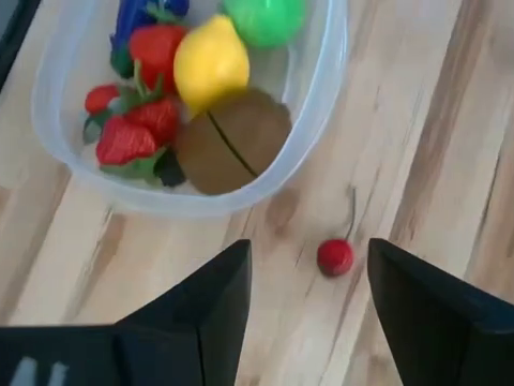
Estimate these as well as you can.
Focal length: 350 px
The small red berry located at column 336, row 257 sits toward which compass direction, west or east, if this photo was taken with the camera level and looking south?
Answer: West.
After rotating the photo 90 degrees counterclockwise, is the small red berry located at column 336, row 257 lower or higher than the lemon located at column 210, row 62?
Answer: Higher.
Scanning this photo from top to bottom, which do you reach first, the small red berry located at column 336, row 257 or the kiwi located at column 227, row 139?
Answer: The kiwi.
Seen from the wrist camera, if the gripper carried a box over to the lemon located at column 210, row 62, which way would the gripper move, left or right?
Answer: Left.
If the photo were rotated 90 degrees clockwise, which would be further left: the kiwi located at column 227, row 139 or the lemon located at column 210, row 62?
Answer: The kiwi.
